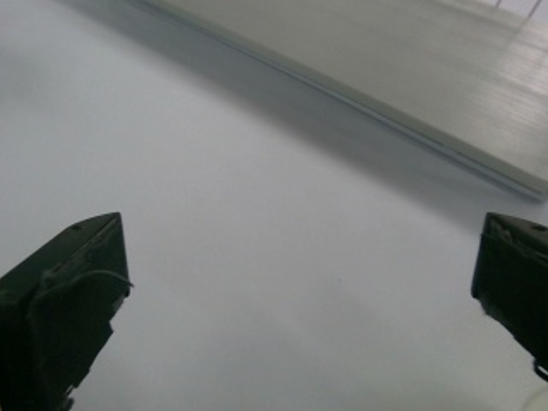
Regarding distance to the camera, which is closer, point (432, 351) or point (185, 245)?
point (432, 351)

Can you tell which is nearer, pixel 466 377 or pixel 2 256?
pixel 466 377

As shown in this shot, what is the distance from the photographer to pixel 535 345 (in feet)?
0.247

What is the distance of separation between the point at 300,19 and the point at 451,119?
0.136 m

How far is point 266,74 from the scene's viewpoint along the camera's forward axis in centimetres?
27.1

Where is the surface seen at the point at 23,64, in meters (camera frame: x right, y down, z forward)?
(-0.191, -0.107, 0.277)

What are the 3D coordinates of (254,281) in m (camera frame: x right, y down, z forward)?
(-0.010, 0.038, 0.188)

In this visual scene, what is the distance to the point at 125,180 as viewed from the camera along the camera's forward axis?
8.66 inches

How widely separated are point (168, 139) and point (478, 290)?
0.199 m

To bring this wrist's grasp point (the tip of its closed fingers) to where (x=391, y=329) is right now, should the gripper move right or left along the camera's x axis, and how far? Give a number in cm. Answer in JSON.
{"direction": "right", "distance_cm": 4.8}

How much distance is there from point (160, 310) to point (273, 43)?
7.70 inches

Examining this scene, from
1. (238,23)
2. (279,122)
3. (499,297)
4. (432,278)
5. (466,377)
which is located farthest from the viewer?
(238,23)

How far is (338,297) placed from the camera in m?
0.184

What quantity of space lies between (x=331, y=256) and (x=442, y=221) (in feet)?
0.219

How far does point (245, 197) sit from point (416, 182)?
0.101 m

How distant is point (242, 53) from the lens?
283 millimetres

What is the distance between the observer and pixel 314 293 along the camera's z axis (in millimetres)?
185

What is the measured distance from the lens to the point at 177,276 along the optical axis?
18.9cm

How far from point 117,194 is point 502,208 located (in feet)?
0.724

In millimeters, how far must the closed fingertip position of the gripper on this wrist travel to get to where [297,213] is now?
97

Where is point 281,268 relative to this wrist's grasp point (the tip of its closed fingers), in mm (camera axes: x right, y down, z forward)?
(-3, 26, 79)

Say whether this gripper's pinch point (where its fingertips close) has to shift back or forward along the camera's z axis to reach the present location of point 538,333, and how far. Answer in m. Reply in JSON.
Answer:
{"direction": "back", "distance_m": 0.038}

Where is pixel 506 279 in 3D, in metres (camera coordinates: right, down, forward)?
(0.050, 0.016, 0.081)

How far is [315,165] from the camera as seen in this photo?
0.228m

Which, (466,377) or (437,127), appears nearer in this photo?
(466,377)

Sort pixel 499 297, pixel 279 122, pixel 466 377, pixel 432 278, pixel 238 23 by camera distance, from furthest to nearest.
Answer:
pixel 238 23 → pixel 279 122 → pixel 432 278 → pixel 466 377 → pixel 499 297

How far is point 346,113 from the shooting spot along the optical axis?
0.820ft
